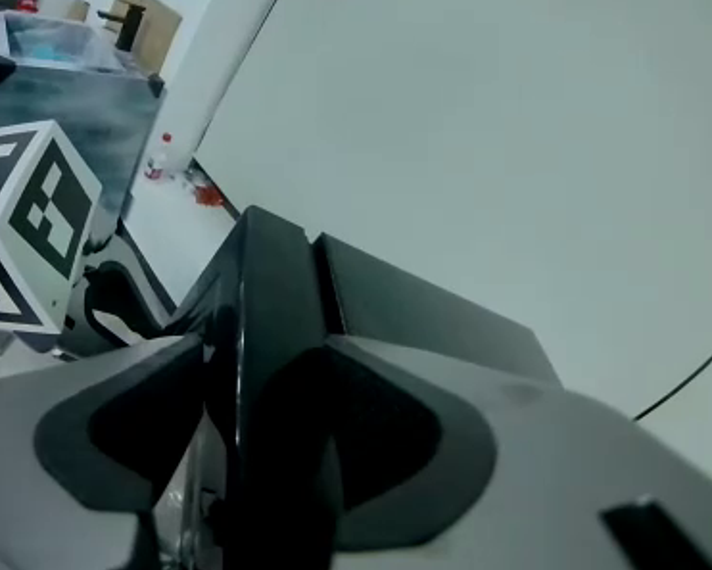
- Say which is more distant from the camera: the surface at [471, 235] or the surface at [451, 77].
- The surface at [471, 235] is the more distant one.
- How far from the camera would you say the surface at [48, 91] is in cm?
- Roughly 33.0 cm from the viewpoint.
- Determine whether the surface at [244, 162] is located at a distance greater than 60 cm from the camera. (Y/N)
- Y
